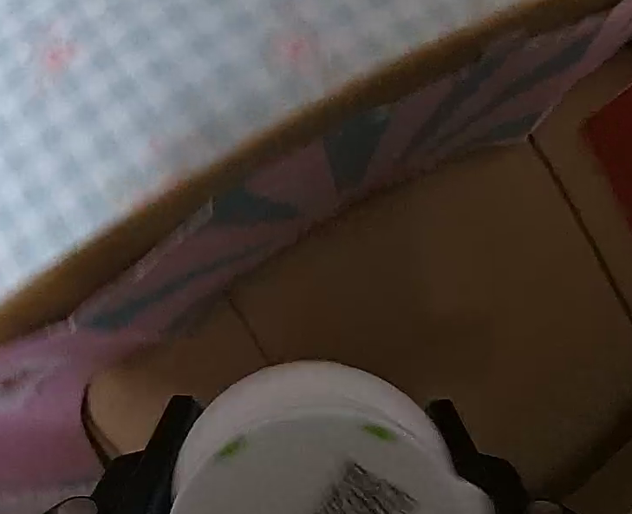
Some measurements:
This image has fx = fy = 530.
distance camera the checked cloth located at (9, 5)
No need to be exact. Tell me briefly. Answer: The camera is 19 centimeters from the checked cloth located at (9, 5).
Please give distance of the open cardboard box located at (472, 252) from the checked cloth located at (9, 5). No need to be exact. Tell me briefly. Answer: Roughly 22 centimeters.
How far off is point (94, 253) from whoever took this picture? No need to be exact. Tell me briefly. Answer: Roughly 10 centimeters from the viewpoint.
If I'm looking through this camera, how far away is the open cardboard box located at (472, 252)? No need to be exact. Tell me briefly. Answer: I'd estimate 18 centimeters.
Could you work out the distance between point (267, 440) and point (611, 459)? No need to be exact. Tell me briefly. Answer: About 17 centimeters, straight-line.
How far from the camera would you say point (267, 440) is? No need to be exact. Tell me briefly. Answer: Approximately 8 centimeters.
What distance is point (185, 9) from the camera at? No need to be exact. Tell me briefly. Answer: About 19 centimeters from the camera.
